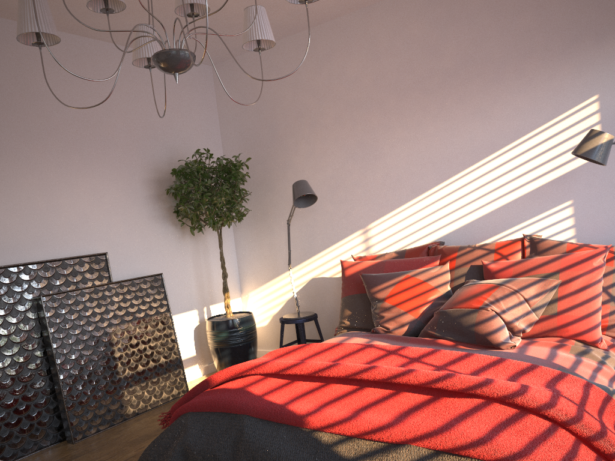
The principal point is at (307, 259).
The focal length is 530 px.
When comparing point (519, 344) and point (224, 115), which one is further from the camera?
point (224, 115)

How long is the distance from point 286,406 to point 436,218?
7.53 ft

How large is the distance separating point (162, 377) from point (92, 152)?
6.03ft

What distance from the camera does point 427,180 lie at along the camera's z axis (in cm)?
408

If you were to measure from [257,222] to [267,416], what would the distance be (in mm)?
3017

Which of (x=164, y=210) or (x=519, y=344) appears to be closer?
(x=519, y=344)

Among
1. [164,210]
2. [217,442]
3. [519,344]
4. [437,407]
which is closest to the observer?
[437,407]

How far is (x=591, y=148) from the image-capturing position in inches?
113

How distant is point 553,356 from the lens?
257 centimetres

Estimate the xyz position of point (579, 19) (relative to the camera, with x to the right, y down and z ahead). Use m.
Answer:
(1.72, -1.52, 3.36)

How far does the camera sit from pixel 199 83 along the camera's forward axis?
507cm

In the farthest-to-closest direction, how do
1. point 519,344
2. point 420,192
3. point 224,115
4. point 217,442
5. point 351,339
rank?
point 224,115 > point 420,192 > point 351,339 > point 519,344 > point 217,442

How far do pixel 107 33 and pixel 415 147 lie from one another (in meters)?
2.53

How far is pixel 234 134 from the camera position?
16.9ft

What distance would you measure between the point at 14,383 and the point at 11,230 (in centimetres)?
101

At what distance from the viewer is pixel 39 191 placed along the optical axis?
3.76m

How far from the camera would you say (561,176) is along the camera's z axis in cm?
353

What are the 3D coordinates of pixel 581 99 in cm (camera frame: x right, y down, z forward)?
(176, -103, 341)

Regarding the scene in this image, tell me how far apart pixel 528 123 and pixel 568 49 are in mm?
498

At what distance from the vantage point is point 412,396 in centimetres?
215

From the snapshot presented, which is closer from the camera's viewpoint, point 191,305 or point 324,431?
point 324,431

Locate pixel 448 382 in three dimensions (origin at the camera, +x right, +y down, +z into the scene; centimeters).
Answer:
(54, 47, 204)

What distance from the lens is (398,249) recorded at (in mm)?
4292
